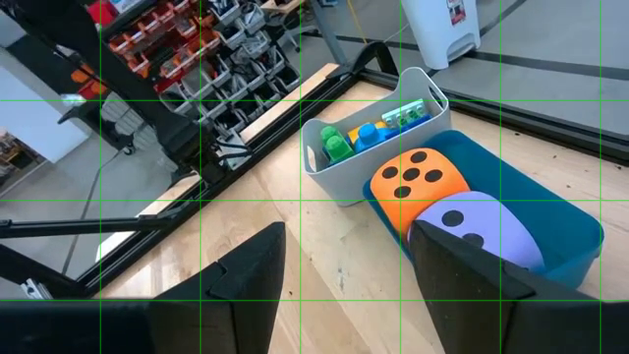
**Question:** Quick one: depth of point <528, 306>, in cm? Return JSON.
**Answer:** {"answer_cm": 5.4}

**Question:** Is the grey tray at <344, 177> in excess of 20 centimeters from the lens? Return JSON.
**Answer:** {"answer": true}

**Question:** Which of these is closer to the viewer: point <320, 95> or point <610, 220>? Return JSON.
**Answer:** {"answer": "point <610, 220>"}

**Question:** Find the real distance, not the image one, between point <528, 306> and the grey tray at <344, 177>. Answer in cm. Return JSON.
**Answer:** {"answer_cm": 35.1}

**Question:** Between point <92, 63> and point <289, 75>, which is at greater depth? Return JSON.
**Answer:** {"answer": "point <289, 75>"}

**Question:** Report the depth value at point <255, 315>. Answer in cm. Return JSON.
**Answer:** {"answer_cm": 7.1}

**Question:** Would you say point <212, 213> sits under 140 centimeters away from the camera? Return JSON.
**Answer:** {"answer": true}

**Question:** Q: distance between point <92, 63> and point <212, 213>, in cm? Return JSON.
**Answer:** {"answer_cm": 31.6}

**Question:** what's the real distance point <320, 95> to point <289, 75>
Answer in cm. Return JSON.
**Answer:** {"answer_cm": 171.3}

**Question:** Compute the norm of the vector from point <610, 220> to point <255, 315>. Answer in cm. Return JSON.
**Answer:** {"answer_cm": 34.0}

